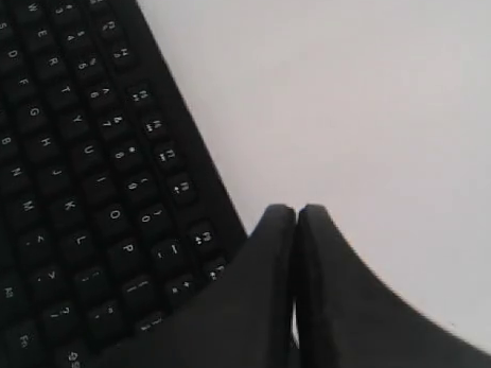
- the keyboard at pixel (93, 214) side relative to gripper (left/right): left
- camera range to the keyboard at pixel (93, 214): 265 mm
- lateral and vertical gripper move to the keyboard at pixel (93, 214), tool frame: left 99 mm, then down 62 mm
